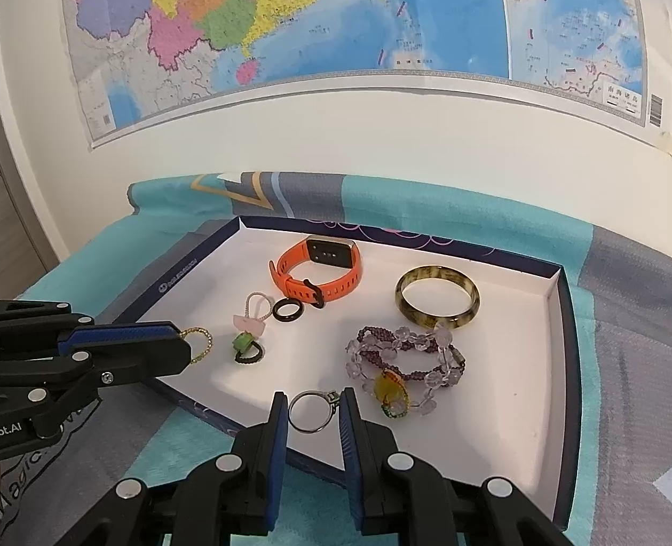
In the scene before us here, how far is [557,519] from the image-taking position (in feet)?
0.265

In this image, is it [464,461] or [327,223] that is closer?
[464,461]

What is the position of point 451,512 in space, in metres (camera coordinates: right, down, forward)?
(0.027, 0.051, 0.054)

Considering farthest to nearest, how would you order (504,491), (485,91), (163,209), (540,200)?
1. (163,209)
2. (540,200)
3. (485,91)
4. (504,491)

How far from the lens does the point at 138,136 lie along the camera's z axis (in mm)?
465

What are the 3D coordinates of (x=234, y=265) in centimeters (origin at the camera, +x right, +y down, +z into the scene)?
(-9.4, -0.8, 29.4)

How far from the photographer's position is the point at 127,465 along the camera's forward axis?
14.0 cm

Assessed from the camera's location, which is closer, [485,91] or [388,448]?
[388,448]

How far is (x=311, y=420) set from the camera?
16.1cm

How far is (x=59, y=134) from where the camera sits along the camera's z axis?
1.966 feet

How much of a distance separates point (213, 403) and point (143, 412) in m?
0.053

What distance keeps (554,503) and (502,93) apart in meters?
0.292

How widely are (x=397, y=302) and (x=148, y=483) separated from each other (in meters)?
0.198

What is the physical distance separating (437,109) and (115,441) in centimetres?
36.6

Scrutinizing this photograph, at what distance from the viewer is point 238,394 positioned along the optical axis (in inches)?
7.07

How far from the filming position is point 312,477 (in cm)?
13.6

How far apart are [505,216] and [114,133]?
0.659 m

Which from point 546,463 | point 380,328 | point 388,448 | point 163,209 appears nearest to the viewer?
point 388,448

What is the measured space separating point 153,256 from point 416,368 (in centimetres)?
31.4

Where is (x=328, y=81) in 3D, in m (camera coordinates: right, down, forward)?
(-0.004, -0.198, 0.295)

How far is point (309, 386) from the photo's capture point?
180 mm

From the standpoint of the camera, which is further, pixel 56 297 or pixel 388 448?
pixel 56 297

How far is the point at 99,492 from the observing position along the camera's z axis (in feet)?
0.400
